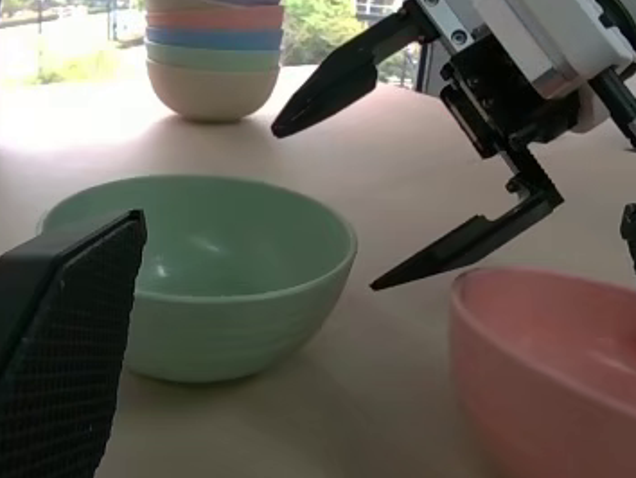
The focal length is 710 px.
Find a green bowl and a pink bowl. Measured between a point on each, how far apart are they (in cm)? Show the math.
Green bowl: at (196, 58), depth ≈ 64.3 cm
Pink bowl: at (247, 17), depth ≈ 64.6 cm
Gap in the image plane ≈ 5.9 cm
Depth gap = 64.6 - 64.3 = 0.3 cm
Total distance = √(gap in the image plane² + depth gap²) = √(5.9² + 0.3²) = 5.9 cm
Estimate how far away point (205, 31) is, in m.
0.637
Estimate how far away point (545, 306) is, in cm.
29.2
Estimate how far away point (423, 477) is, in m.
0.249
